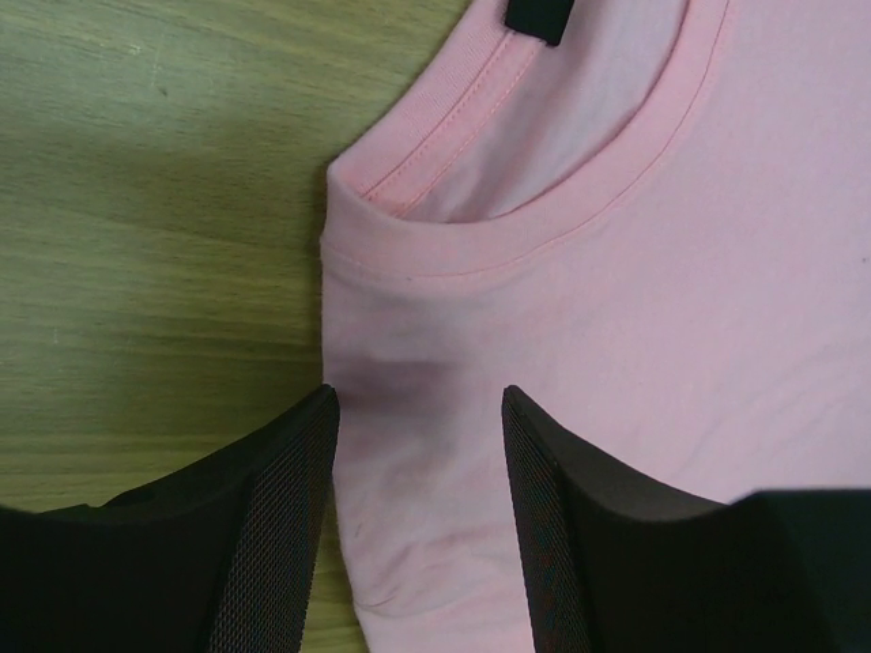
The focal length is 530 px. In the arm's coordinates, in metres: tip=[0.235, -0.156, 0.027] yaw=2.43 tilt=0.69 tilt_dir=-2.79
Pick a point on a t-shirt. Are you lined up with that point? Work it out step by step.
T-shirt: pixel (615, 221)
Spot straight below the gripper: (403, 375)
Error right in the picture ≈ 0.073 m
Error up in the picture ≈ 0.044 m
Picture right, in the arm's axes = (cos(yaw), sin(yaw)) = (cos(2.43), sin(2.43)) = (-0.757, 0.653)
Picture up, in the arm's axes = (-sin(yaw), cos(yaw)) = (-0.653, -0.757)
Move = error right * picture right + error up * picture up = 0.073 * (-0.757, 0.653) + 0.044 * (-0.653, -0.757) = (-0.084, 0.014) m
New position = tip + move = (0.235, -0.156) + (-0.084, 0.014) = (0.151, -0.142) m
Distance to move = sqrt((-0.084)^2 + 0.014^2) = 0.085 m
Lined up (within 0.02 m)? 0.085 >= 0.02, so no
